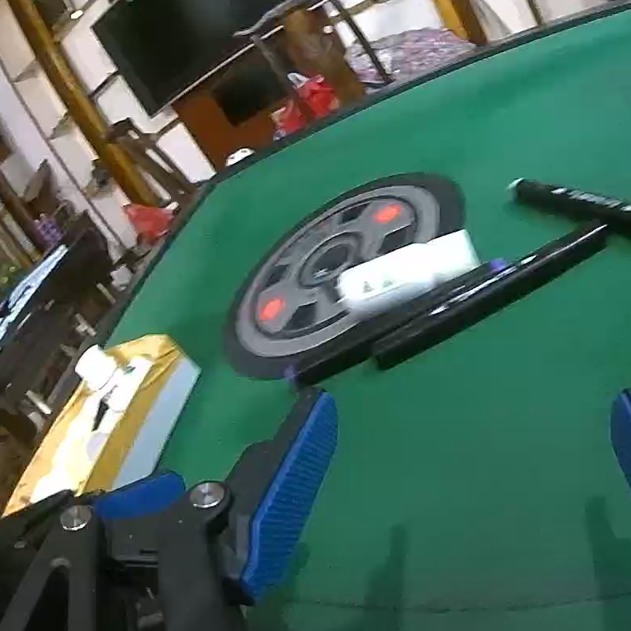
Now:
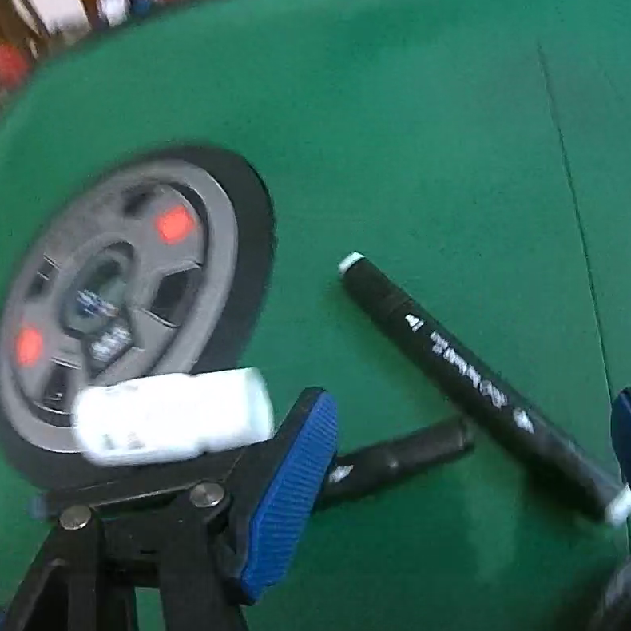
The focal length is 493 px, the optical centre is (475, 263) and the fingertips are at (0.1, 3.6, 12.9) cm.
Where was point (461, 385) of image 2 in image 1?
[594, 209]
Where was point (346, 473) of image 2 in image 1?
[531, 260]
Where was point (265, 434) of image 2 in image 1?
[478, 261]
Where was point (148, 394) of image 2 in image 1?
[396, 255]
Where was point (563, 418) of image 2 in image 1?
out of view
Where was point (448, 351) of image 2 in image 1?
[583, 195]
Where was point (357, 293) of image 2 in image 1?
[525, 199]
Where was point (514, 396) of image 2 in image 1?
[627, 201]
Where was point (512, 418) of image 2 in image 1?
[625, 209]
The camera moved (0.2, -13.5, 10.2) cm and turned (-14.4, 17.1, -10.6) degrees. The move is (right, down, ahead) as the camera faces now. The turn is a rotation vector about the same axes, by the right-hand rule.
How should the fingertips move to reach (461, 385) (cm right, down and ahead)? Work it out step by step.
Same point in image 1: (594, 209)
Lens distortion: small
Corrected for the turn = (594, 209) rotated by (14.4, -17.1, 10.6) degrees = (467, 91)
Disparity in y = 91 - 385 = -294 px
Pixels from centre = 91 - 263 = -172 px
Depth = (focal length * move down - pixels from centre * move ahead) / disparity = (493 * (-13.5) - (-172) * 10.2) / (-294) = (-6655.5 - (-1754.4)) / (-294) = -4901.1 / (-294) = 16.7 cm
Right of the camera = (x - centre x) * depth / focal length = (461 - 475) * 16.7 / 493 = -0.5 cm
Down from the camera = (y - centre y) * depth / focal length = (385 - 263) * 16.7 / 493 = 4.1 cm
From the fingertips = (right, down, depth) - fingertips = (-0.5, 4.1, 16.7) - (0.1, 3.6, 12.9) = (-0.6, 0.5, 3.8) cm
If I closed now, would that point be between the fingertips? no
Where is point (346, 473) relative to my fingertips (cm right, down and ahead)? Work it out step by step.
Same point in image 1: (531, 260)
Lens distortion: significant, but it mostly cancels in the depth
Corrected for the turn = (531, 260) rotated by (14.4, -17.1, 10.6) degrees = (394, 129)
Disparity in y = 129 - 473 = -344 px
Pixels from centre = 129 - 263 = -134 px
Depth = (focal length * move down - pixels from centre * move ahead) / disparity = (493 * (-13.5) - (-134) * 10.2) / (-344) = (-6655.5 - (-1366.8)) / (-344) = -5288.7 / (-344) = 15.4 cm
Right of the camera ≈ -4.4 cm
Down from the camera ≈ 7.2 cm
From the fingertips = (right, down, depth) - fingertips = (-4.4, 7.2, 15.4) - (0.1, 3.6, 12.9) = (-4.5, 3.6, 2.5) cm
If I closed now, would that point be between the fingertips? no
